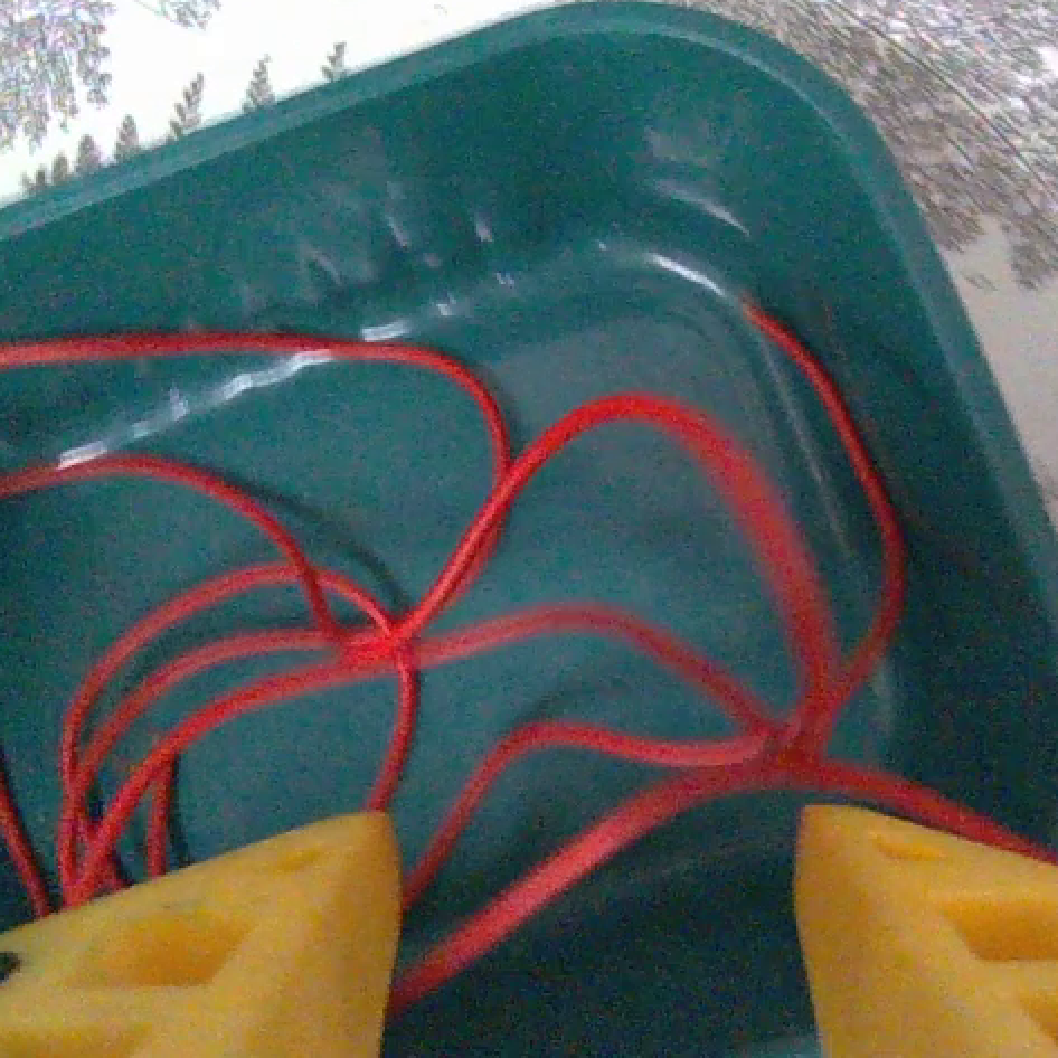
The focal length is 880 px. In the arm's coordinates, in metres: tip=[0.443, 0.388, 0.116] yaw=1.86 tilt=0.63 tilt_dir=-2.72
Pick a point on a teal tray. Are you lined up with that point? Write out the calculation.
Teal tray: at (553, 195)
Going straight down, the gripper lands at: (636, 770)
Offset right in the image ≈ -0.011 m
Offset up in the image ≈ 0.113 m
Image right, in the arm's axes = (cos(yaw), sin(yaw)) = (cos(1.86), sin(1.86)) = (-0.285, 0.958)
Image up, in the arm's axes = (-sin(yaw), cos(yaw)) = (-0.958, -0.285)
Move = offset right × image right + offset up × image up = -0.011 × (-0.285, 0.958) + 0.113 × (-0.958, -0.285) = (-0.105, -0.043) m
New position = tip + move = (0.443, 0.388) + (-0.105, -0.043) = (0.338, 0.345) m
Distance to move = √((-0.105)² + (-0.043)²) = 0.113 m
Lined up (within 0.02 m)? 0.113 ≥ 0.02, so no
